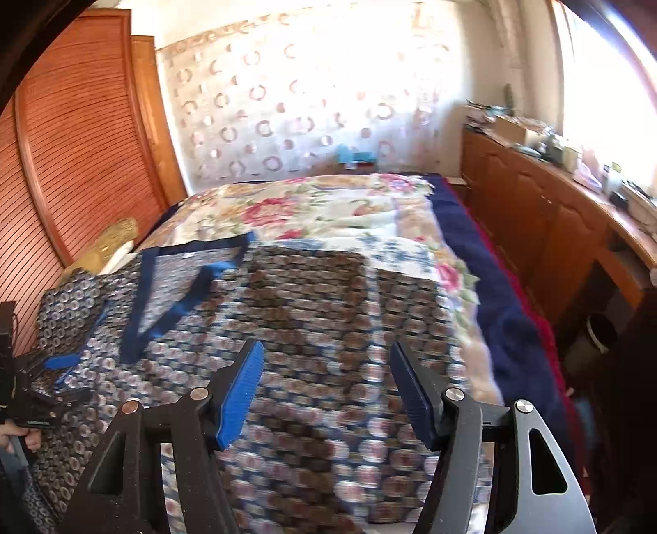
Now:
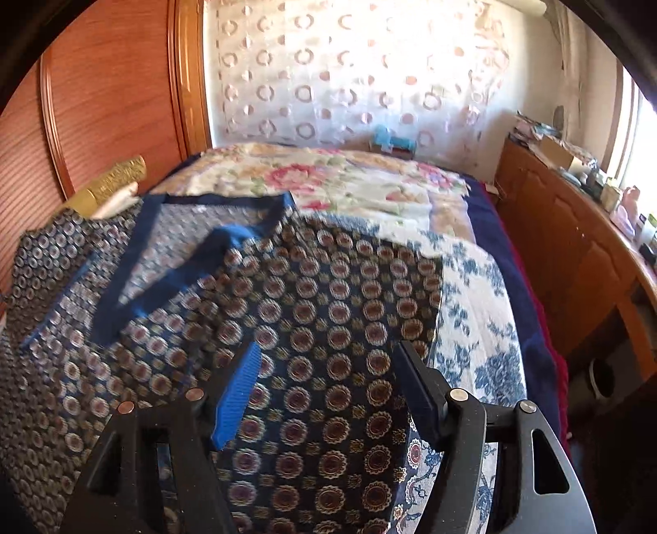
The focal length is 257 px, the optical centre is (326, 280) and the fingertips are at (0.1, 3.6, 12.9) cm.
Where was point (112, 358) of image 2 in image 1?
[141, 370]
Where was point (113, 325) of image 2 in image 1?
[136, 348]
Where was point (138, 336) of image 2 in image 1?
[158, 349]
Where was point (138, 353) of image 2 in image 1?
[160, 360]
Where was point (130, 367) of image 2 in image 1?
[154, 371]
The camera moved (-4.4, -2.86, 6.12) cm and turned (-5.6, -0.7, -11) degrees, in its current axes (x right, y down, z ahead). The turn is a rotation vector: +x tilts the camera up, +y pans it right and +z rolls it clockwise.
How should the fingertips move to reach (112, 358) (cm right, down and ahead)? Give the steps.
In image 1: (141, 370)
Lens distortion: too large to triangulate
Depth by eye ≈ 14.2 cm
Right of the camera ≈ -16.8 cm
Down from the camera ≈ 6.1 cm
From the fingertips = (right, down, depth) − fingertips = (-16.8, 6.1, 14.2) − (0.1, 3.6, 12.9) = (-16.9, 2.5, 1.3) cm
Between the fingers? no
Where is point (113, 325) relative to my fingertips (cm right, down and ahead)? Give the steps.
In image 1: (136, 348)
Lens distortion: too large to triangulate
Depth by eye ≈ 16.3 cm
Right of the camera ≈ -18.5 cm
Down from the camera ≈ 3.8 cm
From the fingertips = (right, down, depth) − fingertips = (-18.5, 3.8, 16.3) − (0.1, 3.6, 12.9) = (-18.6, 0.2, 3.4) cm
Between the fingers? no
